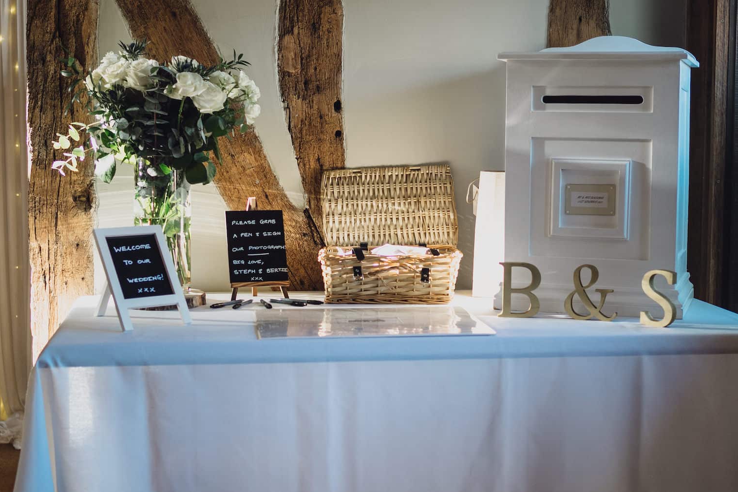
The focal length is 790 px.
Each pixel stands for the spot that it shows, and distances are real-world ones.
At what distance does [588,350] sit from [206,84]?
111 cm

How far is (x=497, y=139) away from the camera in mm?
2418

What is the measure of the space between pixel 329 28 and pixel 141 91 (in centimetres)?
68

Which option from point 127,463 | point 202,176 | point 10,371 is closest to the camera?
point 127,463

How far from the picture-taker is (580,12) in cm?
238

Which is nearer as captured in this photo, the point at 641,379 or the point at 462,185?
the point at 641,379

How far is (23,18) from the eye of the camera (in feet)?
9.86

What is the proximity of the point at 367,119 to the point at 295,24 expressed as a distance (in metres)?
0.35

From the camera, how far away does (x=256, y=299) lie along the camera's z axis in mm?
2227

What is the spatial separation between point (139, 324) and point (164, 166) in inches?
15.8

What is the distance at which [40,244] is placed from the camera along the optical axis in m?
2.36

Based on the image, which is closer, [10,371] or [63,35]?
[63,35]

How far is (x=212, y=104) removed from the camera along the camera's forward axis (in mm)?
1953

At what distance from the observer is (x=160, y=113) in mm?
1954

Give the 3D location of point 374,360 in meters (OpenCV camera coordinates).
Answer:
(0.01, 0.24, 1.69)

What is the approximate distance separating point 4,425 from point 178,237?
4.98 ft

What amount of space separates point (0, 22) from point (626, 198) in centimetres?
243

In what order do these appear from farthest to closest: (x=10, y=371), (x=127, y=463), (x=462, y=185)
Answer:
1. (x=10, y=371)
2. (x=462, y=185)
3. (x=127, y=463)

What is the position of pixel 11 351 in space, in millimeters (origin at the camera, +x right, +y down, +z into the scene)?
(-1388, 411, 3141)

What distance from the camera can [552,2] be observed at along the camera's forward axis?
238cm

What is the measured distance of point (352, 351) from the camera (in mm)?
1684

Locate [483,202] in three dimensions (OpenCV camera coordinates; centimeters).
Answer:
(33, -13, 226)

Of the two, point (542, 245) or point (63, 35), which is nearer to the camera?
point (542, 245)
